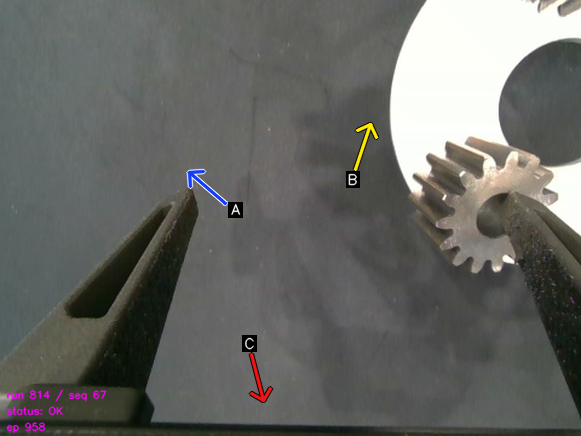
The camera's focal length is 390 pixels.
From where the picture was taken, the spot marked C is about 21.7 centimetres away.
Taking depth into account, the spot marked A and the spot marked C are 12.9 centimetres apart.
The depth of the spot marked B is 17.2 centimetres.
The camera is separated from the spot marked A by 19.2 centimetres.
